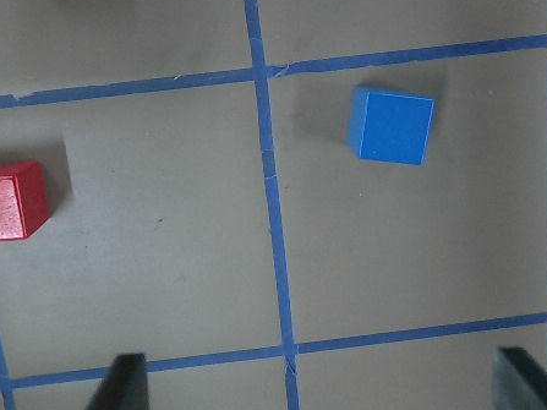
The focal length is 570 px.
Is the blue block near <389, 120> to the right of the parallel jaws? (yes/no)
Answer: yes
As seen in this image, should the gripper go up or down to move away from the blue block near <389, 120>?
Answer: down
